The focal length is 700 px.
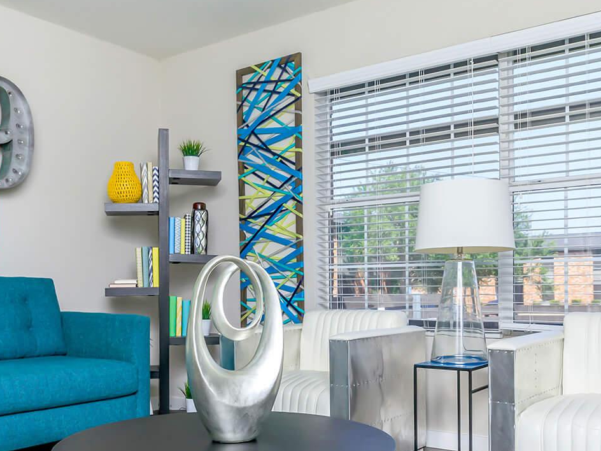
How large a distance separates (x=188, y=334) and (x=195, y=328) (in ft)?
0.16

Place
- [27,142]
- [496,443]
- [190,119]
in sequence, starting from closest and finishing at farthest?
[496,443] < [27,142] < [190,119]

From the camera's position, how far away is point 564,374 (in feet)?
9.57

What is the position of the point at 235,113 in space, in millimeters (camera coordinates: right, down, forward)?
(-424, -720, 4789)

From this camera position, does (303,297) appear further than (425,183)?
Yes

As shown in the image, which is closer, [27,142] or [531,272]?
[531,272]

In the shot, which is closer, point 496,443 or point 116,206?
point 496,443

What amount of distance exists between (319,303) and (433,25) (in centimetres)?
171

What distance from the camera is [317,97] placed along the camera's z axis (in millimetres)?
4401

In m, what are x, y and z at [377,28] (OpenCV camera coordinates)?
(0.45, -1.11, 4.16)

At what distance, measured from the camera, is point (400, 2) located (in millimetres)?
4081

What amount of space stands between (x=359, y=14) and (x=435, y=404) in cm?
228

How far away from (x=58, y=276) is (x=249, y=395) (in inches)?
116

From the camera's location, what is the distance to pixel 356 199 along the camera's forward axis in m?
4.20

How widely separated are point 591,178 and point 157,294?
2583mm

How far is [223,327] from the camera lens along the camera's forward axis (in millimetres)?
1985

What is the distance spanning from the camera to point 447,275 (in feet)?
10.5

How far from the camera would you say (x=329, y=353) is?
128 inches

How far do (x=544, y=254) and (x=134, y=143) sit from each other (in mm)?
2941

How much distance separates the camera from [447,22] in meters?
3.89

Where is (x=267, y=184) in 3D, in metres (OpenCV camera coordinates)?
(-0.20, -0.24, 4.56)

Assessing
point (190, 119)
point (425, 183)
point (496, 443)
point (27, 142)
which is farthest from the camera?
point (190, 119)

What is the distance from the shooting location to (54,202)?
175 inches
